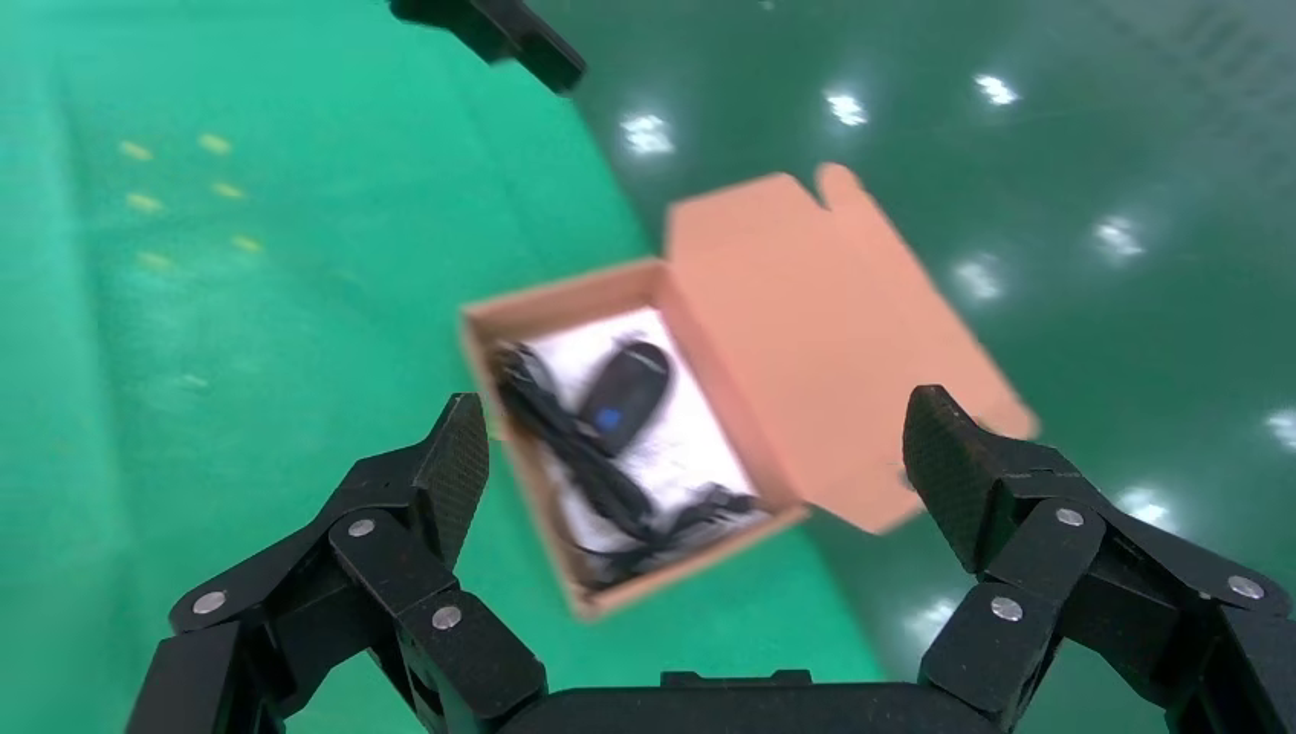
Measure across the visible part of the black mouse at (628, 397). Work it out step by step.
Real size ≈ 5.5 cm
Endpoints: (599, 373), (652, 417)
Size in the image = √((652 - 599)² + (417 - 373)²) = 69 px
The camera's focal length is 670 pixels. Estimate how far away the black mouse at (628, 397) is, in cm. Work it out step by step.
Depth = focal length · real size / size in the image = 670 · 5.5 / 69 = 53.4 cm
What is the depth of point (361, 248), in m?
0.562
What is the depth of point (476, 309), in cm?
53.0
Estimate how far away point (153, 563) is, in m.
0.411
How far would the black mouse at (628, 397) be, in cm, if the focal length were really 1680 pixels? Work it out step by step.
Depth = focal length · real size / size in the image = 1680 · 5.5 / 69 = 133.9 cm
